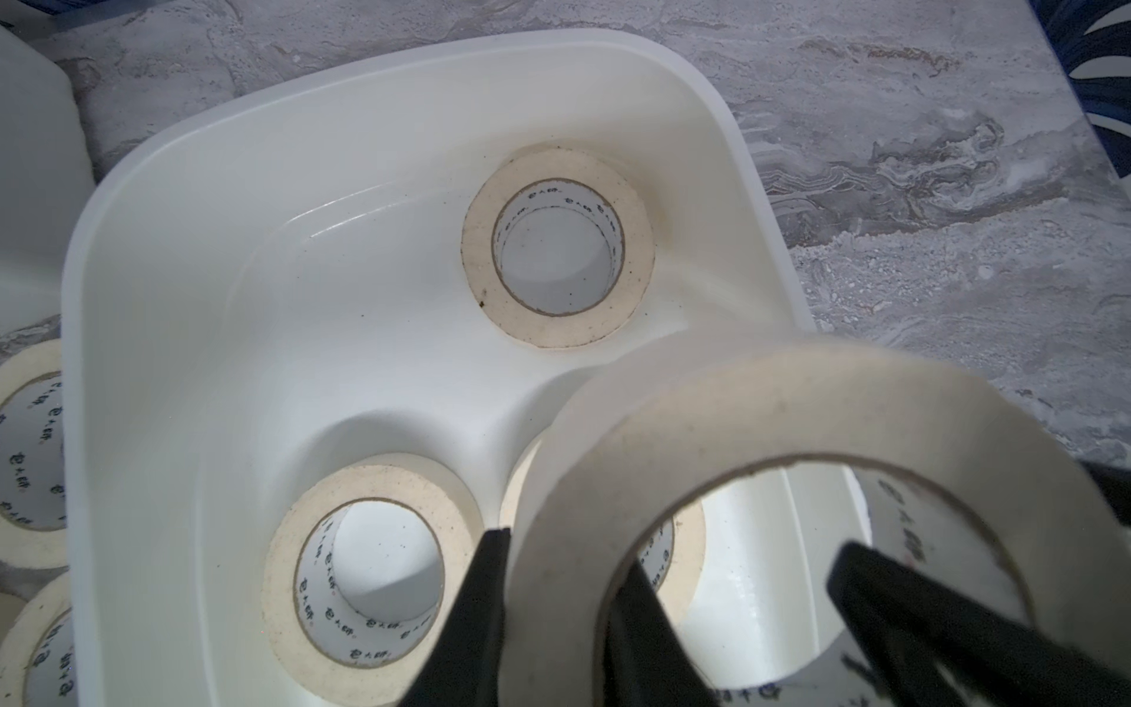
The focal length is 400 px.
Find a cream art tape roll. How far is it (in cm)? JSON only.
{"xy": [559, 251], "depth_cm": 27.6}
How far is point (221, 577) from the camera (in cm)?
21.6
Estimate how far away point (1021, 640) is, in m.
0.060
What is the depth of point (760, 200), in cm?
18.9
